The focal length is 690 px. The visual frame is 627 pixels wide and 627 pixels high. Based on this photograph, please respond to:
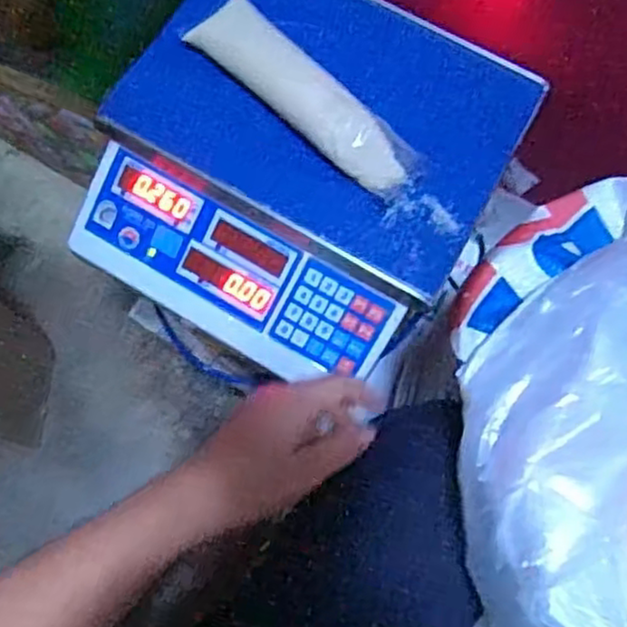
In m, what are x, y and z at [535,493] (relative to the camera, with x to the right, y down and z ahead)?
(0.124, 0.100, 0.406)

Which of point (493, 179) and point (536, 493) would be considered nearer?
point (536, 493)

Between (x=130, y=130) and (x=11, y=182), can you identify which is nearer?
(x=130, y=130)

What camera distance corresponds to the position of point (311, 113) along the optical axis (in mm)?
528

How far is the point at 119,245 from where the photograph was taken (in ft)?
1.866

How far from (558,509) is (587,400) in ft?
0.216

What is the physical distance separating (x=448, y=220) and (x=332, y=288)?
103 millimetres

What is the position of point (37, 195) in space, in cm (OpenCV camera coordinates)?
(-40.8, -17.5, 98.8)

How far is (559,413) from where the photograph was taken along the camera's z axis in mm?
420

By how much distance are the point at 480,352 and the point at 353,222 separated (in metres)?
0.135

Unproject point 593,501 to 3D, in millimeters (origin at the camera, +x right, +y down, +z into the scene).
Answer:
(156, 104, 406)

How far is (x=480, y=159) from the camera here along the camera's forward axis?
0.555 metres

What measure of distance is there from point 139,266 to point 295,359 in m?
0.153

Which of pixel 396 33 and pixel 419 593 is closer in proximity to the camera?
pixel 419 593

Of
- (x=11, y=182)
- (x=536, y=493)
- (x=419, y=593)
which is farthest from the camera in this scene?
(x=11, y=182)

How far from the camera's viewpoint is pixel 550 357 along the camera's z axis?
43.5cm

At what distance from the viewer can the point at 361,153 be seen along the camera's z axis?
514 millimetres

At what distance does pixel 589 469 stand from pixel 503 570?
0.246 ft

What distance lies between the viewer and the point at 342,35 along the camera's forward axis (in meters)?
0.568

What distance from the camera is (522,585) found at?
397 mm

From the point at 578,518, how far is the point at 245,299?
11.32 inches

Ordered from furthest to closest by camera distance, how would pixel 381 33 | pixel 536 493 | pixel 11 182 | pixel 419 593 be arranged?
pixel 11 182
pixel 381 33
pixel 419 593
pixel 536 493

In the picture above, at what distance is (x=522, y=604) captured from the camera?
0.395m
